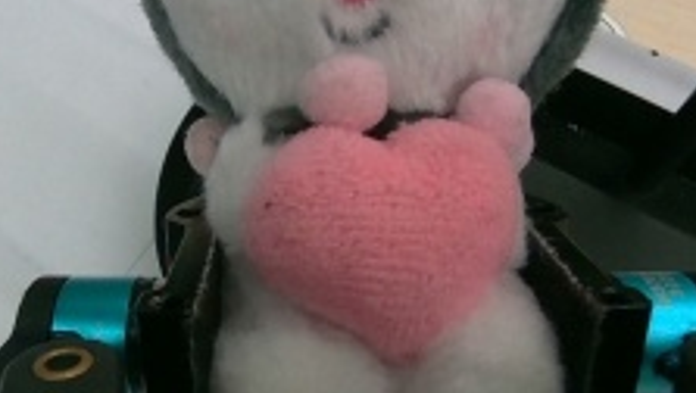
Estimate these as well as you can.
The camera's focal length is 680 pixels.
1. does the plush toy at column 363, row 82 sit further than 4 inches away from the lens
Nope.
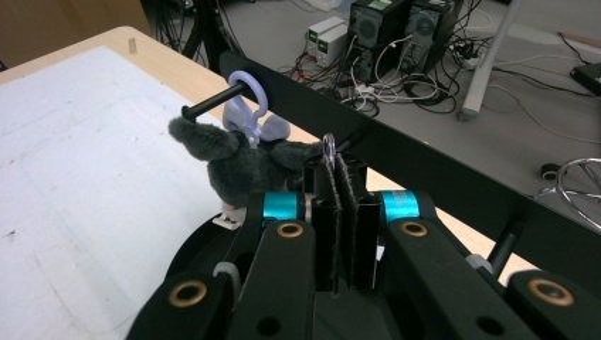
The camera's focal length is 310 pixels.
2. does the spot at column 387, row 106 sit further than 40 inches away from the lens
Yep.
